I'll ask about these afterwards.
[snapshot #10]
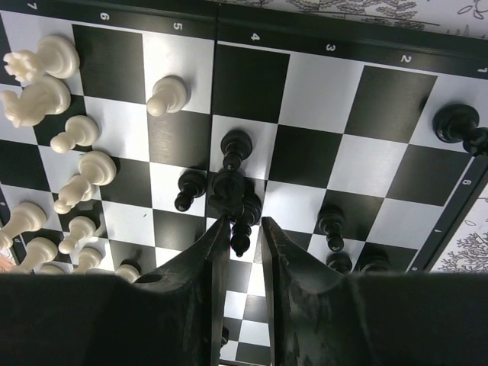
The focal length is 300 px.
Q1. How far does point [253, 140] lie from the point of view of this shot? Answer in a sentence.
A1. The camera sees point [253, 140] at a depth of 0.149 meters.

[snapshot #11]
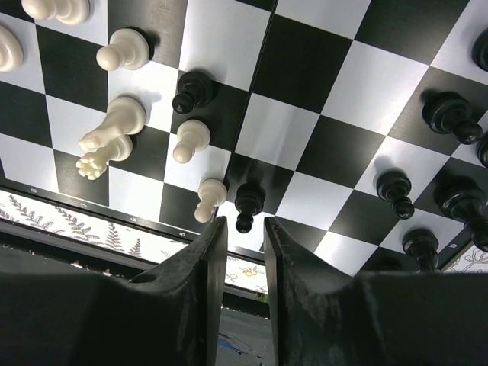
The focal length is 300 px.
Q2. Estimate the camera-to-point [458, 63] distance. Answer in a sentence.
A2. Looking through the camera, point [458, 63] is about 0.113 meters away.

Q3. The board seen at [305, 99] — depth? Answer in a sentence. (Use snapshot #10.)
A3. Looking through the camera, the board seen at [305, 99] is about 0.136 meters away.

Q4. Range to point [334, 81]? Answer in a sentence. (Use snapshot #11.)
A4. The camera is separated from point [334, 81] by 0.123 meters.

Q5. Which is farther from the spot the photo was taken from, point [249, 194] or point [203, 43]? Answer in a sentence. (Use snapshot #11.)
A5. Looking at point [249, 194] and point [203, 43], the one further back is point [249, 194].

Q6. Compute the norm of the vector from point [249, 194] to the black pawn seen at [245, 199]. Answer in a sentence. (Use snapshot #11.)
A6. The segment joining point [249, 194] and the black pawn seen at [245, 199] has a length of 0.003 meters.

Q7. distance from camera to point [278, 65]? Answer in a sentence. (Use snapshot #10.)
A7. The estimated depth of point [278, 65] from the camera is 0.129 meters.

